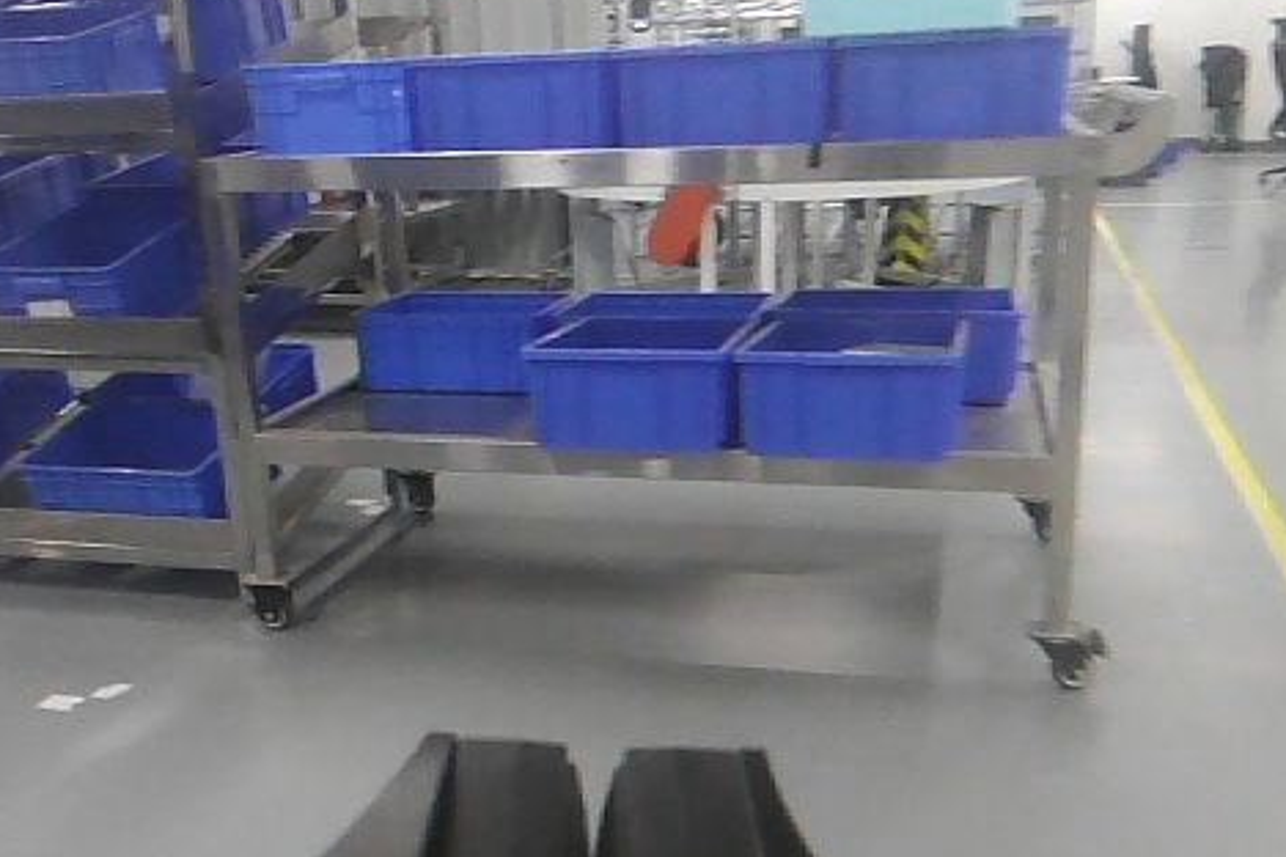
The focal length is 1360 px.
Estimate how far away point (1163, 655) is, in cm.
220.9
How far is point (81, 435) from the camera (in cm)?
270.7
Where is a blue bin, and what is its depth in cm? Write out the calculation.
Position in the image: (704, 92)
Opposite edges: (620, 98), (829, 91)
Size in the image = √((829 - 620)² + (98 - 91)²) = 209 px
Physical size ≈ 31.3 cm
Depth = focal length × physical size / size in the image = 1360 × 31.3 / 209 = 203.7 cm
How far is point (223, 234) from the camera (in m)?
2.26
